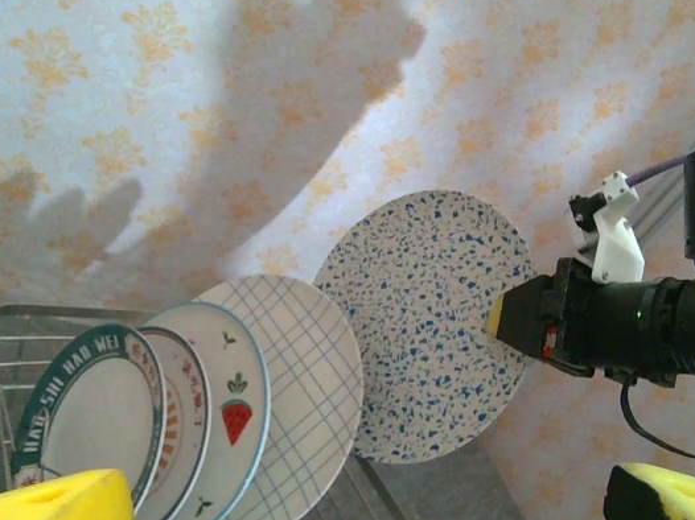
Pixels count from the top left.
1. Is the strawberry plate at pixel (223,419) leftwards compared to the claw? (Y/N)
Y.
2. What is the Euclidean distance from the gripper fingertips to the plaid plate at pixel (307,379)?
37.6 cm.
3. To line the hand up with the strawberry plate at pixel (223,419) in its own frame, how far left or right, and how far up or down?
Left by 12.0 cm, down by 20.2 cm.
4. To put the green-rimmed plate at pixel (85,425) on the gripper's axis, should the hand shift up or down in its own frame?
Down.
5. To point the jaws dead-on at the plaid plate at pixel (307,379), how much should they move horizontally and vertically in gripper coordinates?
Left by 5.6 cm, down by 19.3 cm.
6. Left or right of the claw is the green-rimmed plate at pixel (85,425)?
Left.
